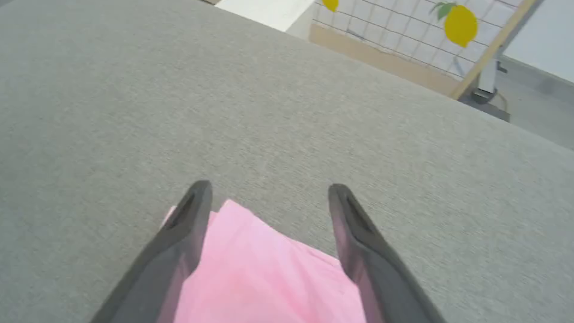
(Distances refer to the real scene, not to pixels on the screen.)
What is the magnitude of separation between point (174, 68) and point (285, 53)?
0.454 ft

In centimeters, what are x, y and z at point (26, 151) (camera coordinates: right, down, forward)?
(-25.3, -0.9, 26.1)

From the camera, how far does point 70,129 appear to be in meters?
0.278

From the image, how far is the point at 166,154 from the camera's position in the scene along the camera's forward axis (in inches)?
10.72

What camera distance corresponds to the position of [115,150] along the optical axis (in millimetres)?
270

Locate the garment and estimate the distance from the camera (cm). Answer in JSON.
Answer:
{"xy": [265, 296], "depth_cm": 19.3}

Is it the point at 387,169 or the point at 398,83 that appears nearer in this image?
the point at 387,169

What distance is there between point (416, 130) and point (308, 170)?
5.18 inches

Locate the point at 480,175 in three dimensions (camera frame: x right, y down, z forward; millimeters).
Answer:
(185, 13, 301)

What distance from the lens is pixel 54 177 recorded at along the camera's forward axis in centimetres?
25.0

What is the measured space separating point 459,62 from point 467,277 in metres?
0.705

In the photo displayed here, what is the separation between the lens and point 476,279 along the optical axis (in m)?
0.243

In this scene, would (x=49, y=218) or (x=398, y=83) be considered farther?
(x=398, y=83)

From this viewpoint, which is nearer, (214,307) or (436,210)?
(214,307)

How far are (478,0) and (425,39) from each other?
0.139m

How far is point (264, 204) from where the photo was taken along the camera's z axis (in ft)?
0.840

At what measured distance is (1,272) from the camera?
0.211 m

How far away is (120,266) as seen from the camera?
22.0cm
